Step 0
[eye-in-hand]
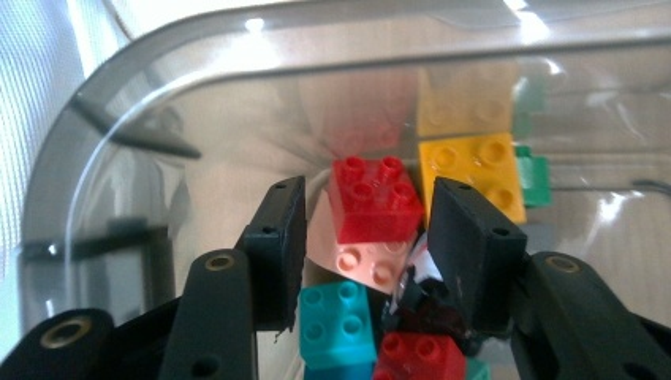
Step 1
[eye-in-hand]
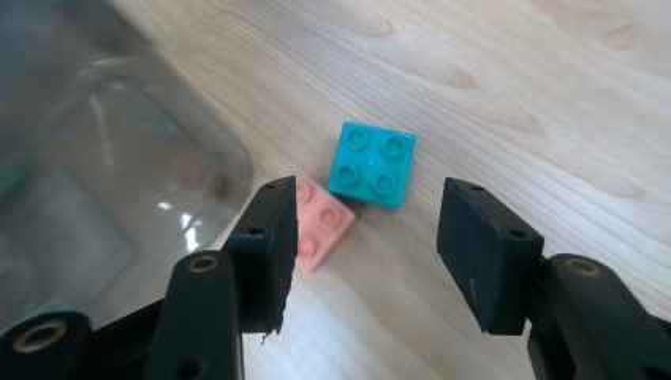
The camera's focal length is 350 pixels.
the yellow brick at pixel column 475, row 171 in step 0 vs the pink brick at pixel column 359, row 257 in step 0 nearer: The yellow brick
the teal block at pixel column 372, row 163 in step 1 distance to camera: 14.5 cm
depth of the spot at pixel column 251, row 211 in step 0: 18.1 cm
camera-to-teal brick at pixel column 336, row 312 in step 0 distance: 14.8 cm
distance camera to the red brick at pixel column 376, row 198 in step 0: 13.2 cm
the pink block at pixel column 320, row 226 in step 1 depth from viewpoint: 14.2 cm
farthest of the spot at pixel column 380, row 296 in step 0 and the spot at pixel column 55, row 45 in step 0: The spot at pixel column 55, row 45 in step 0
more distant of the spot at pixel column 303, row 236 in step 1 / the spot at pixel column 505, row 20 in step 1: The spot at pixel column 505, row 20 in step 1
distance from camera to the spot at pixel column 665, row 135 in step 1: 14.8 cm
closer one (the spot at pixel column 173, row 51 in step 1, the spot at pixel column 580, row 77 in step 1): The spot at pixel column 580, row 77 in step 1
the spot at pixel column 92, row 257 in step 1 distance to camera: 17.3 cm
